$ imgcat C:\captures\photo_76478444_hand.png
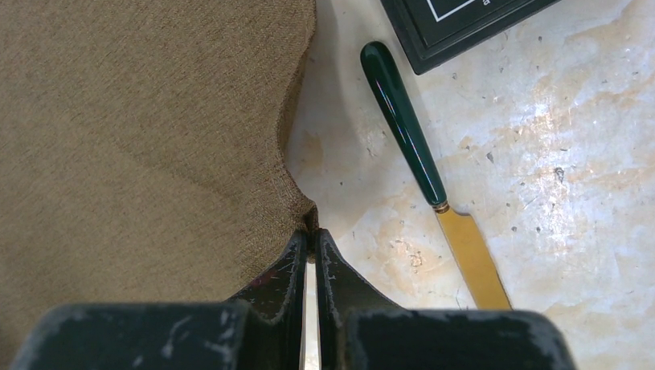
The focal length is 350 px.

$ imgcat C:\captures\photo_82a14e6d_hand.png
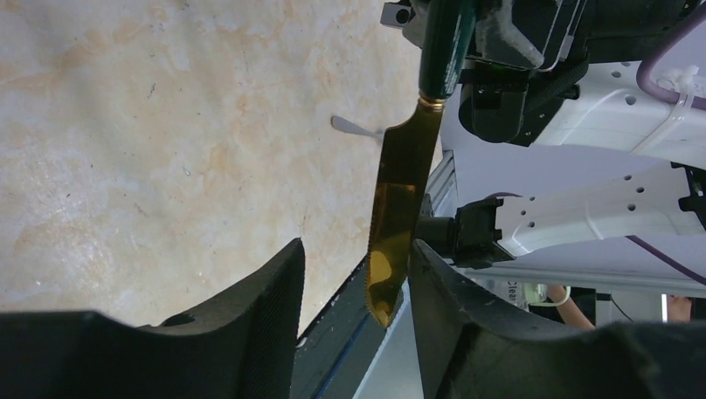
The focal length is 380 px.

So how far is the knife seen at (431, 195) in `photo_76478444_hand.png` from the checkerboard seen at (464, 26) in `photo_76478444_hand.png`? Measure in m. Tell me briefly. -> ~0.074 m
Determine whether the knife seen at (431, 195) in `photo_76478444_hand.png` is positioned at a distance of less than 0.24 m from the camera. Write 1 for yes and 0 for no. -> 1
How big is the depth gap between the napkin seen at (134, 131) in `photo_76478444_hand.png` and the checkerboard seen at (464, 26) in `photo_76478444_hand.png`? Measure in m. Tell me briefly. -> My estimate is 0.082 m.
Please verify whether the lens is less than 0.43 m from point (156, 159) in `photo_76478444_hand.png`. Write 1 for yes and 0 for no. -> 1
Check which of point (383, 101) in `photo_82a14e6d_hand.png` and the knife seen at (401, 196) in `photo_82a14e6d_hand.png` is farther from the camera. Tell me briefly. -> Point (383, 101) in `photo_82a14e6d_hand.png`, by depth.
